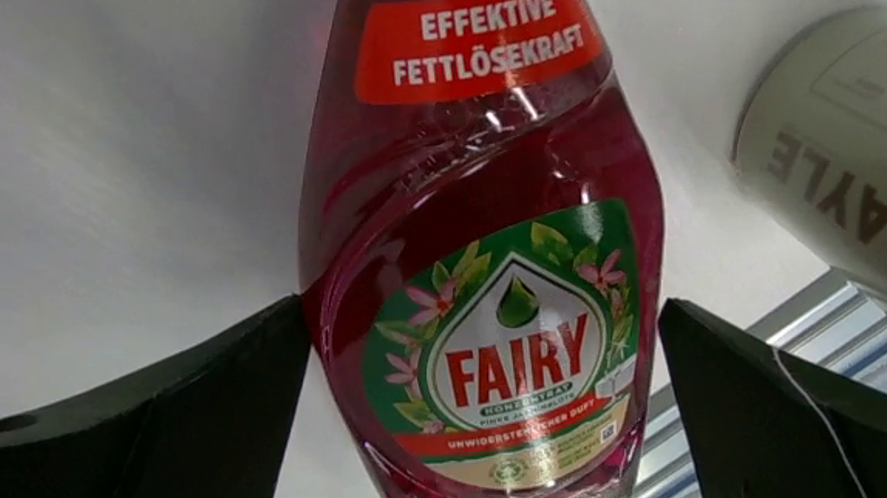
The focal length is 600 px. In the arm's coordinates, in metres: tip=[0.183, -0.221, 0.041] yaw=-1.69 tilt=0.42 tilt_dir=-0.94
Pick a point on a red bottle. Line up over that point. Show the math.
Red bottle: pixel (482, 225)
Where the gripper would land: (489, 309)
Gap right in the picture ≈ -0.006 m
Gap up in the picture ≈ 0.034 m
Picture right, in the arm's axes = (cos(yaw), sin(yaw)) = (cos(-1.69), sin(-1.69)) = (-0.119, -0.993)
Picture up, in the arm's axes = (-sin(yaw), cos(yaw)) = (0.993, -0.119)
Move = gap right × picture right + gap up × picture up = -0.006 × (-0.119, -0.993) + 0.034 × (0.993, -0.119) = (0.034, 0.002) m
Target = tip + move = (0.183, -0.221) + (0.034, 0.002) = (0.217, -0.219) m
Distance to move = √(0.034² + 0.002²) = 0.034 m
Already lined up (within 0.02 m)? 0.034 ≥ 0.02, so no
